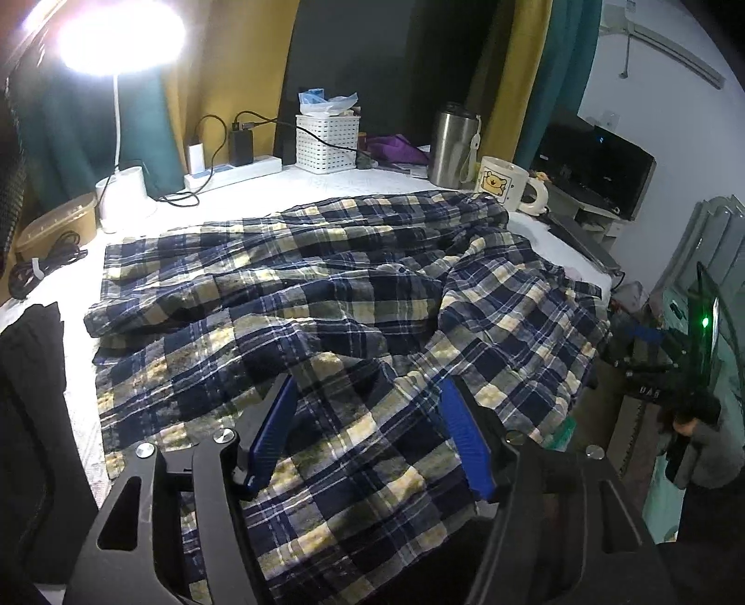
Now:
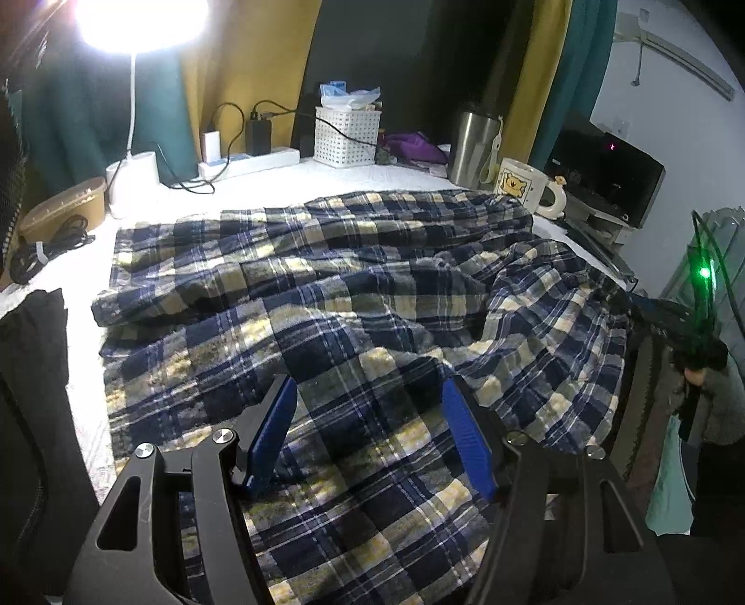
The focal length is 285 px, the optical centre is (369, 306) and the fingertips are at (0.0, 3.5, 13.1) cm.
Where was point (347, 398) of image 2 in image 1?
[299, 397]
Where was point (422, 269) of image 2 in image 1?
[381, 275]
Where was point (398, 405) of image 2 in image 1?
[346, 402]
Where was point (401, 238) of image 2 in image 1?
[371, 243]
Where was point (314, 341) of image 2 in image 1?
[270, 345]
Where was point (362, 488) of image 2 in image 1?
[317, 481]
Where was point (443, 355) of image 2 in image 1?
[392, 358]
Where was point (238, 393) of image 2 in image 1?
[206, 392]
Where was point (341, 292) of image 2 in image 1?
[299, 301]
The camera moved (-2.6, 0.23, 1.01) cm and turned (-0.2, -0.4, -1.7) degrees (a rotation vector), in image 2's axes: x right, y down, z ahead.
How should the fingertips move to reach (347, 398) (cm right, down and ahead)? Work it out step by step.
In image 1: (299, 397)
Lens distortion: too large to triangulate
Depth by eye: about 12.9 cm
Right of the camera = (x - centre x) * depth / focal length = (347 - 369) * 12.9 / 285 = -1.0 cm
Down from the camera = (y - centre y) * depth / focal length = (398 - 306) * 12.9 / 285 = 4.2 cm
From the fingertips = (right, down, depth) - fingertips = (-1.0, 4.2, 12.9) - (0.0, 3.5, 13.1) = (-1.0, 0.7, -0.2) cm
Between the fingers? yes
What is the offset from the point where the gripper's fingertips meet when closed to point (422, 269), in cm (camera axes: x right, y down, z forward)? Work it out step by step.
In image 1: (381, 275)
Lens distortion: small
With the camera's turn undone = (381, 275) rotated by (0.2, 0.4, 1.7) degrees = (384, 274)
Parallax in x = 384 - 422 = -38 px
Pixels from centre = 384 - 369 = 15 px
Depth = (focal length * move right - pixels from centre * move ahead) / parallax = (285 * (-2.6) - 15 * 1.01) / (-38) = (-741 - 15.15) / (-38) = -756.15 / (-38) = 19.9 cm
Right of the camera = (x - centre x) * depth / focal length = (422 - 369) * 19.9 / 285 = 3.7 cm
Down from the camera = (y - centre y) * depth / focal length = (269 - 306) * 19.9 / 285 = -2.6 cm
From the fingertips = (right, down, depth) - fingertips = (3.7, -2.6, 19.9) - (0.0, 3.5, 13.1) = (3.7, -6.1, 6.8) cm
Between the fingers? no
